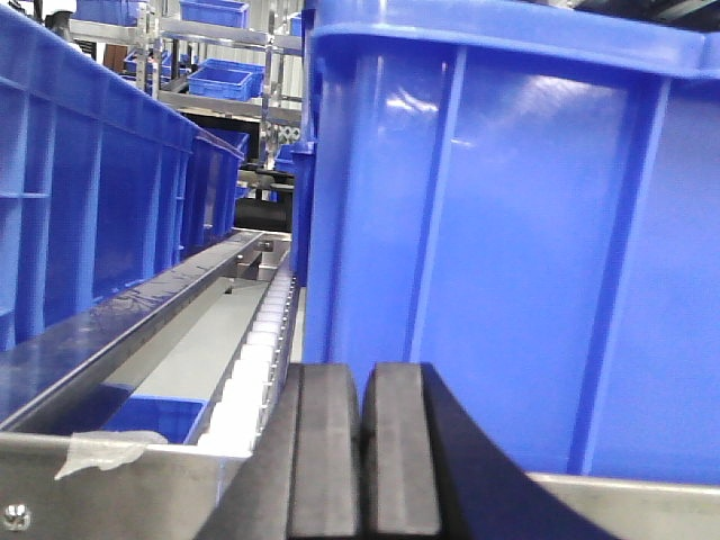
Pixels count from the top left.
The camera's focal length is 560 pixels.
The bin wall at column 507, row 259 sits 0.191 m from the camera.
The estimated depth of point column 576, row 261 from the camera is 0.196 m.
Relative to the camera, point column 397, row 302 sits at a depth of 0.192 m.
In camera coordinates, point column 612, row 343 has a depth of 0.202 m.
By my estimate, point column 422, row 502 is 0.076 m from the camera.
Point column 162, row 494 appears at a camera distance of 0.194 m.
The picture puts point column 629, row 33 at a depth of 0.173 m.
